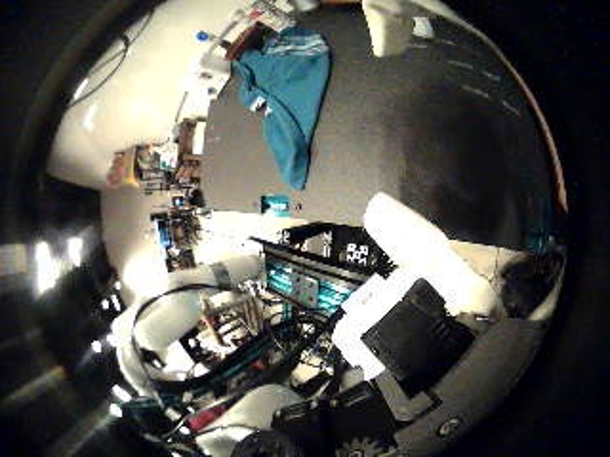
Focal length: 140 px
Query: Guess how far the point at x=250, y=208 is from the lens. Reply in plain English.
Result: Approximately 358 millimetres.
Query: need distance the teal cloth at pixel x=286, y=96 to the point at x=418, y=191
Reply in plain English. Answer 'can't see it' if you can't see it.
Result: I'd say 299 millimetres.
